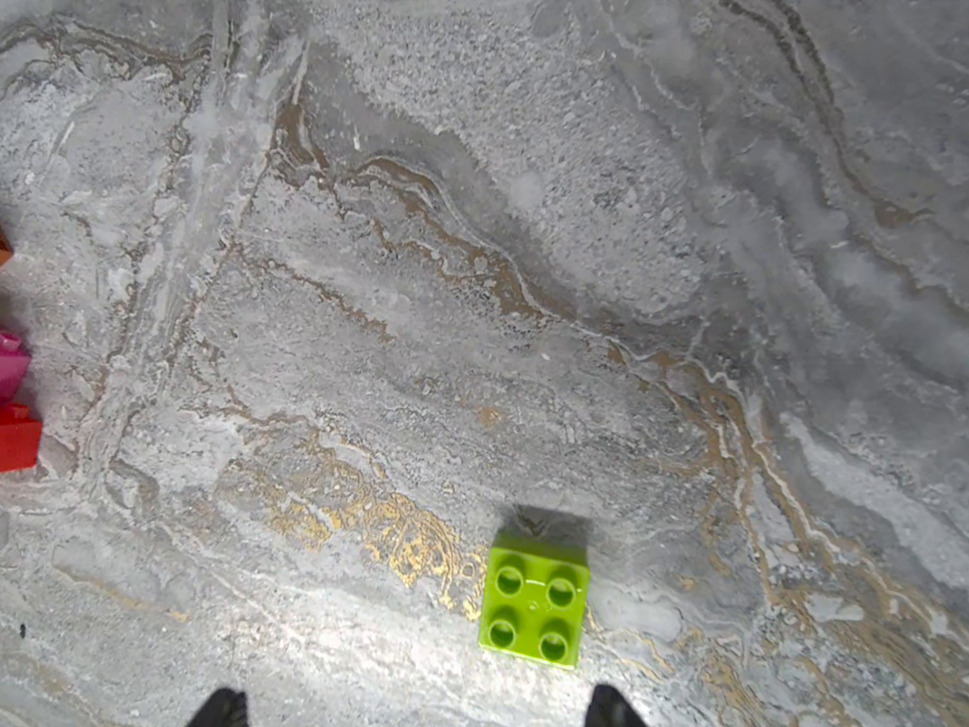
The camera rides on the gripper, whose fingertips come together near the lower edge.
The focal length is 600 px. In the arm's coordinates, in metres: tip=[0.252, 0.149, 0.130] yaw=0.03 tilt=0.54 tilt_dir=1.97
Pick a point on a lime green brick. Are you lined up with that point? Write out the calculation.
Lime green brick: pixel (537, 577)
Where the gripper would land: (489, 560)
Gap right in the image ≈ 0.016 m
Gap up in the image ≈ -0.003 m
Image right, in the arm's axes = (cos(yaw), sin(yaw)) = (cos(0.03), sin(0.03)) = (1.000, 0.030)
Image up, in the arm's axes = (-sin(yaw), cos(yaw)) = (-0.030, 1.000)
Move = gap right * image right + gap up * image up = 0.016 * (1.000, 0.030) + (-0.003) * (-0.030, 1.000) = (0.016, -0.003) m
New position = tip + move = (0.252, 0.149) + (0.016, -0.003) = (0.268, 0.146) m
Length of the move = sqrt(0.016^2 + (-0.003)^2) = 0.016 m
Lined up (within 0.02 m)? 0.016 < 0.02, so yes
